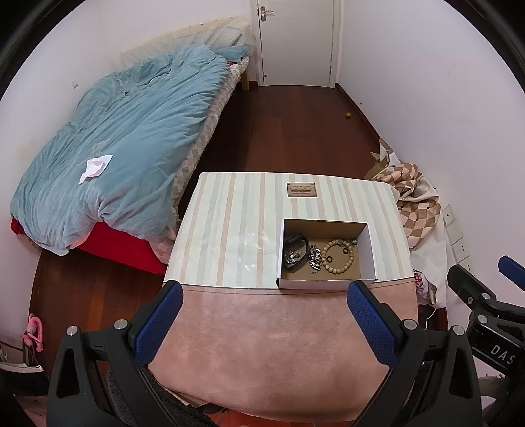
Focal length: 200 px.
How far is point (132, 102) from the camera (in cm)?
84.0
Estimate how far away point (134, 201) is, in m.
0.40
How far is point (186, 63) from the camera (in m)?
1.05
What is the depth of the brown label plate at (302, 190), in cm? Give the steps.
True size ≈ 7.7 cm
Edges: (287, 190), (316, 190)
Size in pixels = 316 - 287 = 29 px
Distance = focal length × true size / size in pixels = 200 × 7.7 / 29 = 53.1 cm
